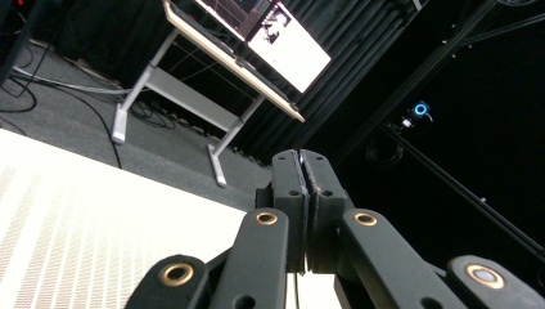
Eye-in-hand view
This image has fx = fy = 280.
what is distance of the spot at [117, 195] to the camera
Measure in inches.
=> 14.1 in.
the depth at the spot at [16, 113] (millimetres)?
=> 1237 mm.
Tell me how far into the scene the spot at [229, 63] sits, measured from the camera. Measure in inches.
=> 59.0 in.
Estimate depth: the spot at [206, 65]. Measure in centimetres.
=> 205.4 cm.
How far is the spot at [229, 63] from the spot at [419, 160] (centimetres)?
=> 113.6 cm.
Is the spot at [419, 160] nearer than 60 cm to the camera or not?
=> No.
